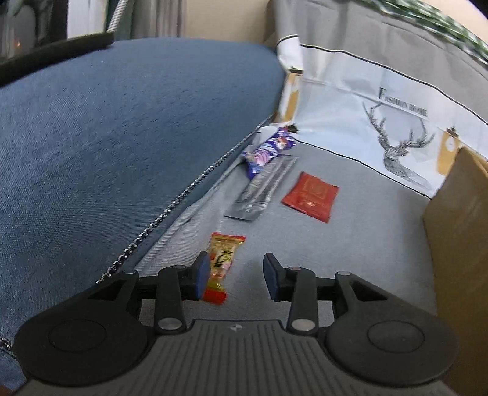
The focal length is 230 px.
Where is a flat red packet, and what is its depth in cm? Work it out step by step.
Position in the image: (311, 196)
Edge pixels: (292, 187), (332, 205)
Span in the image = √((332 - 292)² + (205 - 187)²) = 44 px
Physical span ≈ 5.4 cm
Depth = focal length · physical span / span in the image = 230 · 5.4 / 44 = 28.2 cm
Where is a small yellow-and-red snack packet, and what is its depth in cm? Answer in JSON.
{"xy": [222, 264], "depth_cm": 17.4}
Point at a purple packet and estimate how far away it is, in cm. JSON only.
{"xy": [270, 149], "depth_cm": 31.1}
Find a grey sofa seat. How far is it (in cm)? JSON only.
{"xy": [351, 259], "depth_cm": 19.9}
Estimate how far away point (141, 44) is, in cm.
14.7
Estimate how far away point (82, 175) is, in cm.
9.3
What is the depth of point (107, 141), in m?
0.10
